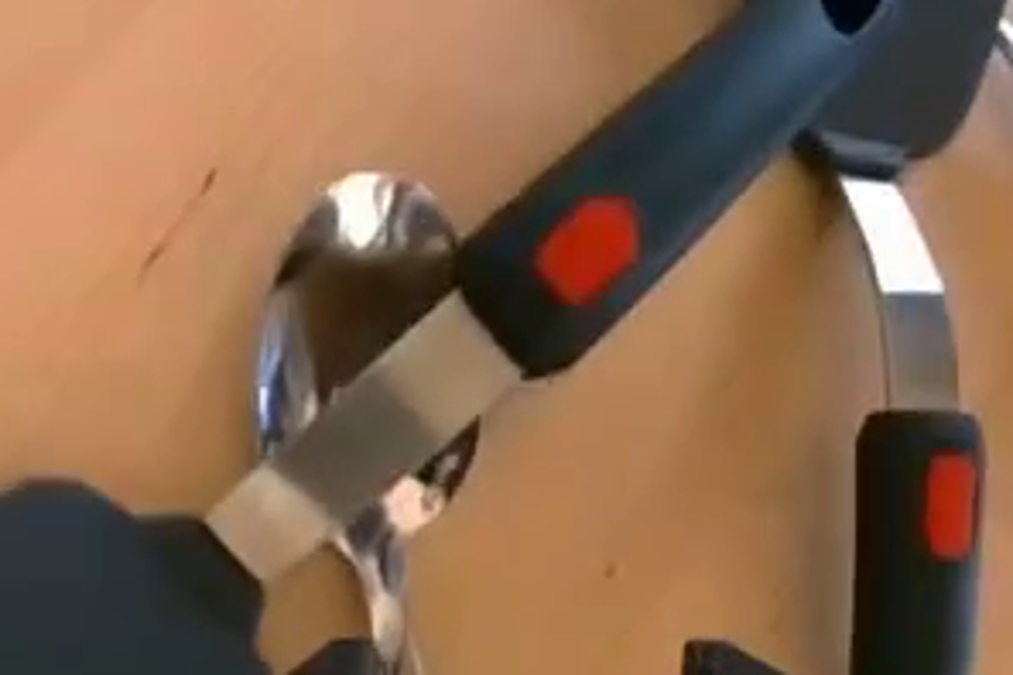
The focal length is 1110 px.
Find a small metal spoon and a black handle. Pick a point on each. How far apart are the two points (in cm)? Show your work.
Small metal spoon: pixel (367, 258), depth ≈ 19.7 cm
Black handle: pixel (925, 460), depth ≈ 21.0 cm
Gap across the image ≈ 11.1 cm
Depth gap = 21.0 − 19.7 = 1.3 cm
Total distance = √(gap across the image² + depth gap²) = √(11.1² + 1.3²) = 11.2 cm
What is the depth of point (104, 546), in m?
0.171
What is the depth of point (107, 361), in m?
0.182
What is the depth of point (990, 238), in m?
0.257
